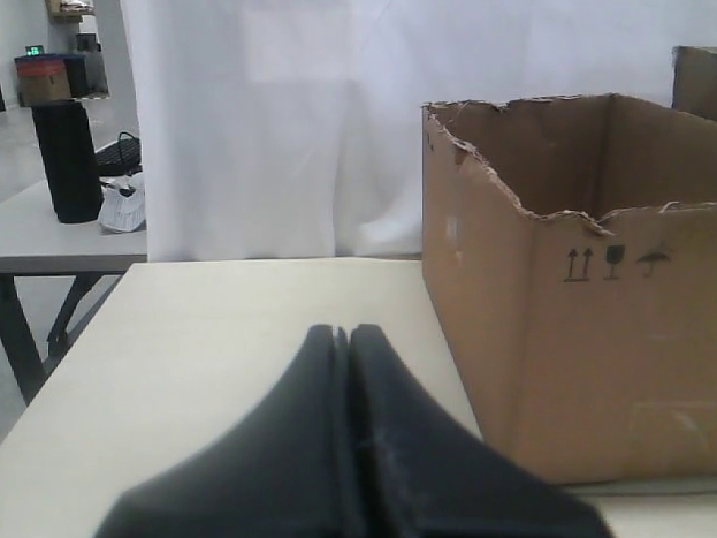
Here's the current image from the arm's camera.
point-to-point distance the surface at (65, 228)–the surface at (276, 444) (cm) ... 100.4
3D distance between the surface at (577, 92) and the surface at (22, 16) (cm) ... 496.2
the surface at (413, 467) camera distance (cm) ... 6.8
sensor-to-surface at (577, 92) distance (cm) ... 62.5
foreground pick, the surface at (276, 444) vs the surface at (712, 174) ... surface at (276, 444)
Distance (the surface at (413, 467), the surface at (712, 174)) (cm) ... 45.4
